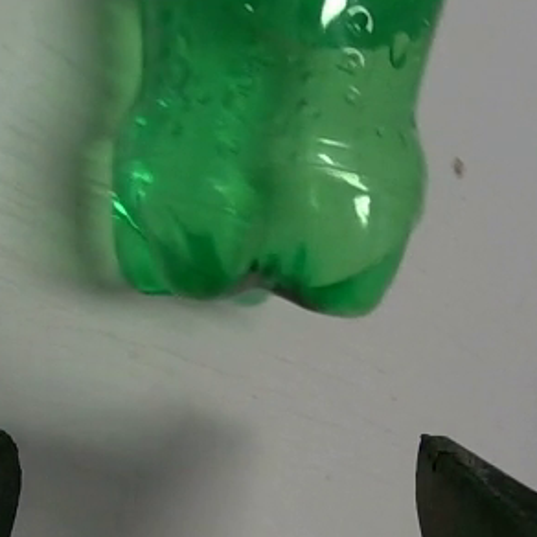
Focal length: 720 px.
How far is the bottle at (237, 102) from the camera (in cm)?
13.3
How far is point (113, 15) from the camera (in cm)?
15.0
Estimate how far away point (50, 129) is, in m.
0.14
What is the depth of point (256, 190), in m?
0.12
